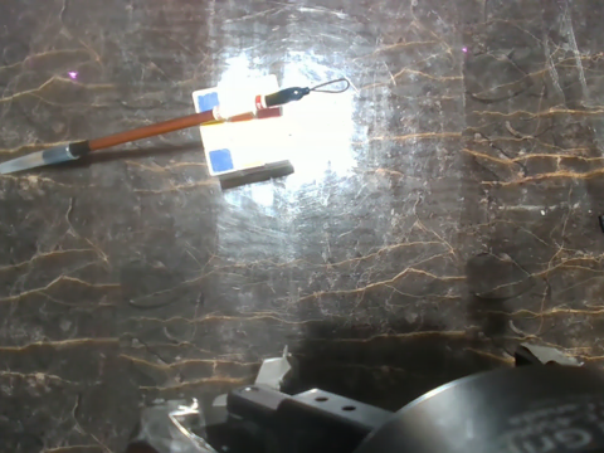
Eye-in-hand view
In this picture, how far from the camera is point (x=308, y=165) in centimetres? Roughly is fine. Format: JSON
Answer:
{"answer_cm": 42}
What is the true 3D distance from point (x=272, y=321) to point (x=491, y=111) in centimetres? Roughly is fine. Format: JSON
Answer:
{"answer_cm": 22}
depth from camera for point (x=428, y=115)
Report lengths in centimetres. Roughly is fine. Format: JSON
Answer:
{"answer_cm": 42}
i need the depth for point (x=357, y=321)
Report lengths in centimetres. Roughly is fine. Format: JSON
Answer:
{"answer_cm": 42}
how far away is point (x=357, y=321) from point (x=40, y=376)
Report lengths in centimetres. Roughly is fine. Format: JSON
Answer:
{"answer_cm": 24}
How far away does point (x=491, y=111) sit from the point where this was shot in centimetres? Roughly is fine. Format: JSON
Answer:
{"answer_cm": 42}
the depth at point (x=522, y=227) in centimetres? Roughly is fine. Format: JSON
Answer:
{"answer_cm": 42}
